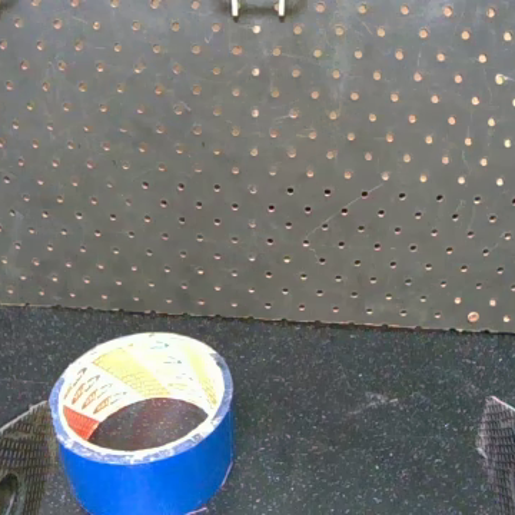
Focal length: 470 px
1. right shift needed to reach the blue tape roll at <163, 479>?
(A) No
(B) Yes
A
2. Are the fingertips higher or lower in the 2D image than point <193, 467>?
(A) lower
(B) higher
B
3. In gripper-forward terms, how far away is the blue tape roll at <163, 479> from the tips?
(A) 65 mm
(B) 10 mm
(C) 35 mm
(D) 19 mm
A
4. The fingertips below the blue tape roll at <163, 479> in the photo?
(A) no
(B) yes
A
